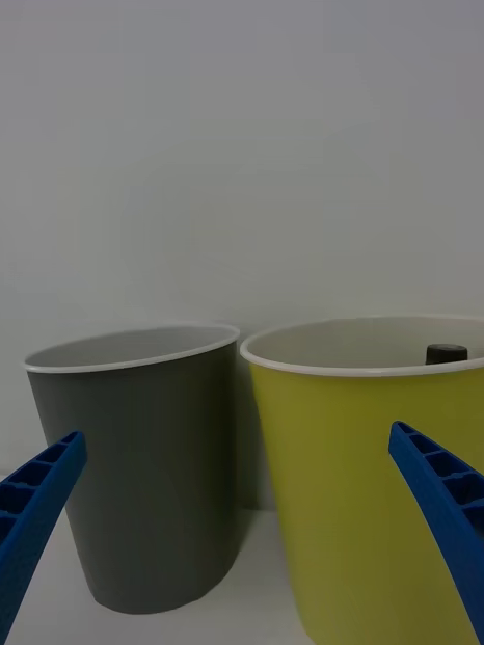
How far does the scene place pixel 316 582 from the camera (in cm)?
29.3

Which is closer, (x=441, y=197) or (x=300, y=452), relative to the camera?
(x=300, y=452)

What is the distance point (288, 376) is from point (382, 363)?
17.6cm

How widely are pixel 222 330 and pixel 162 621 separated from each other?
0.885 feet

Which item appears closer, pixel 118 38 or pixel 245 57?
pixel 245 57

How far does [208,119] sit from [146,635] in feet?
1.59

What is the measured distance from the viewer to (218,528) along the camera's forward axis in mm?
372

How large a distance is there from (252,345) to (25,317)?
1.312 feet

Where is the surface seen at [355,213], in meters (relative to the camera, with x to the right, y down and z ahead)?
(0.107, -0.103, 0.384)

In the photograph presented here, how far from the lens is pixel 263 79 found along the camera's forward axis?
1.302 feet

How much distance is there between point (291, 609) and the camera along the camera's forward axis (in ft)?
1.15

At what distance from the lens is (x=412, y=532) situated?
247mm

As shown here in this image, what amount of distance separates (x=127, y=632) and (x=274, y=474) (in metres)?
0.20

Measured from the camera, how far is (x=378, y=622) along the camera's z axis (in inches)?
10.53

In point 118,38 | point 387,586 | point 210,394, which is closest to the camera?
point 387,586

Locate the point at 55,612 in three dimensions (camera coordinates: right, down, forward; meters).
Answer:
(-0.172, 0.268, 0.373)

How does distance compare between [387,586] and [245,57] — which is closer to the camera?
[387,586]

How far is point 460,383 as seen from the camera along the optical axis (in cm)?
22.2

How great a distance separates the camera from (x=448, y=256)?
364mm

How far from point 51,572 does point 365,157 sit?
524 millimetres

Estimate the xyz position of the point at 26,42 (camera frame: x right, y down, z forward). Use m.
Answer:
(-0.268, -0.349, 0.497)

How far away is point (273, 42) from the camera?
0.39 m

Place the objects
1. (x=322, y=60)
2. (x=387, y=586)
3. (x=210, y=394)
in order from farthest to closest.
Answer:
(x=322, y=60) > (x=210, y=394) > (x=387, y=586)
